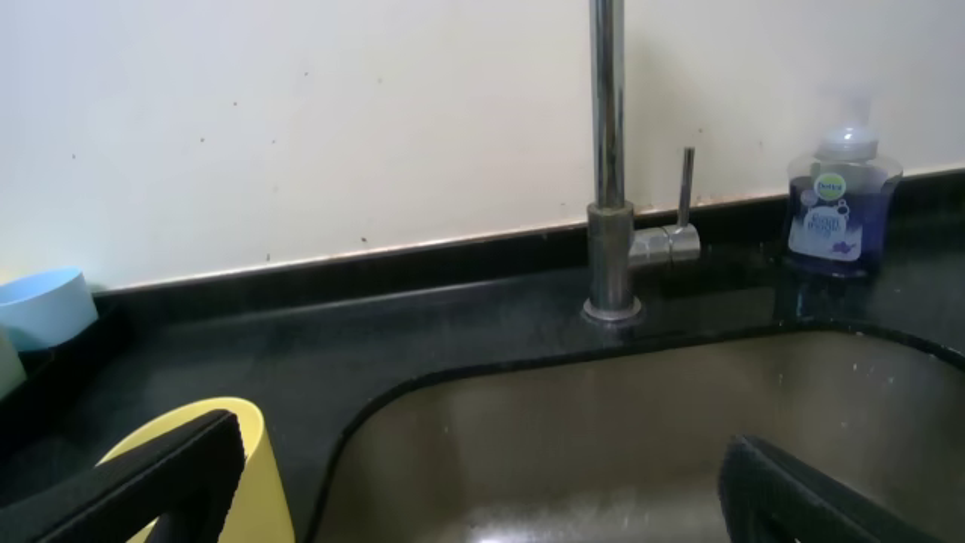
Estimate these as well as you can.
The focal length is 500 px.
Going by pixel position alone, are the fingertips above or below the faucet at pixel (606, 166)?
Below.
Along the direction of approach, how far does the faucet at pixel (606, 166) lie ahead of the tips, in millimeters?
306 millimeters.
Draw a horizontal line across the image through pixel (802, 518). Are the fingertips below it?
No.
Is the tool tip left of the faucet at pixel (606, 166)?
Yes.
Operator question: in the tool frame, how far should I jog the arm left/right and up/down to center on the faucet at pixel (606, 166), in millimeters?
Right 91 millimeters, down 29 millimeters.
